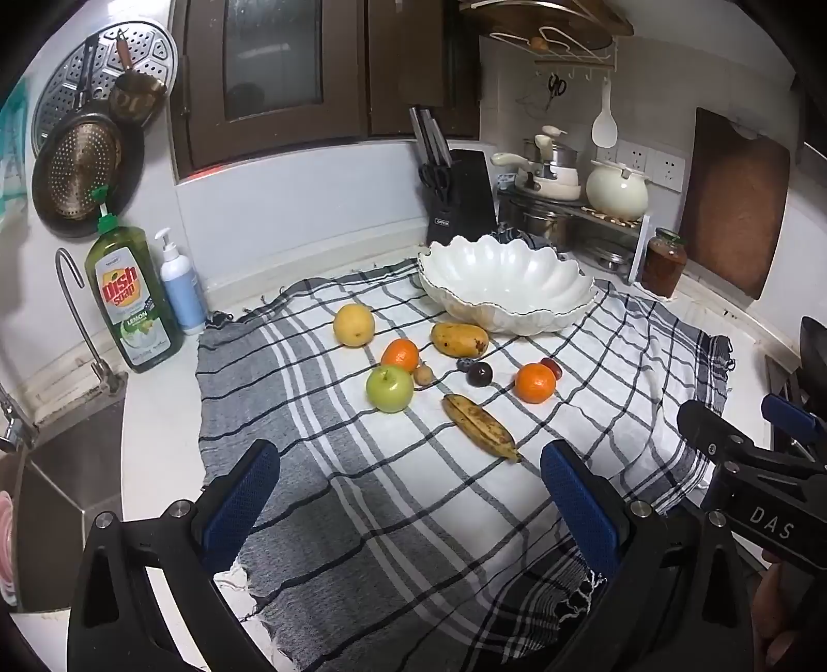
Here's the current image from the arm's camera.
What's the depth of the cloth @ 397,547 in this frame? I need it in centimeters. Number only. 21.7
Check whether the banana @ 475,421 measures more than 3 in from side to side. no
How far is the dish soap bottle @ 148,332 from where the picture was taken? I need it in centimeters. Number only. 36.3
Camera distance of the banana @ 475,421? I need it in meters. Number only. 0.291
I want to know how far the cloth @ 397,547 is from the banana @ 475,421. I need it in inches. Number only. 5.3
